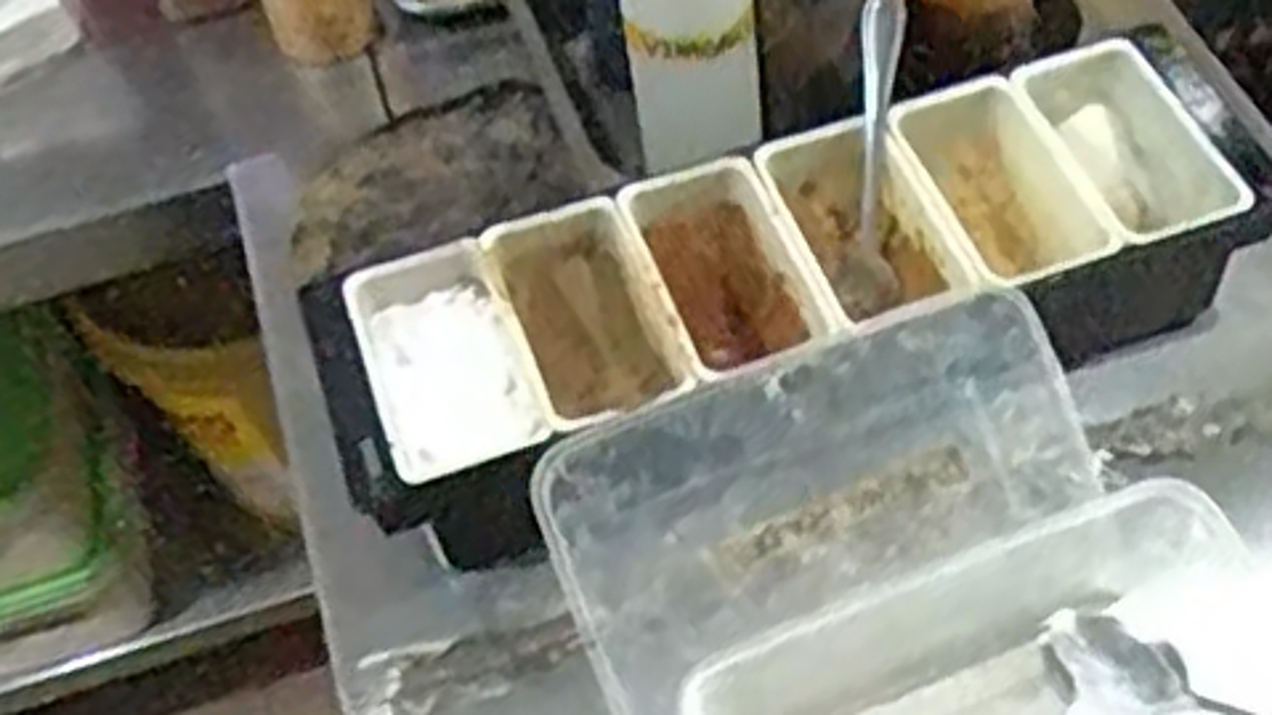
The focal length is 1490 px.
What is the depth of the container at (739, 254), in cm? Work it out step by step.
Endpoints: (683, 172), (770, 361)
Physical span: about 11.0 cm
Apparent span = sqrt((770 - 683)^2 + (361 - 172)^2) = 208 px
Distance from the camera = focal length * physical span / apparent span = 1490 * 11.0 / 208 = 78.8 cm
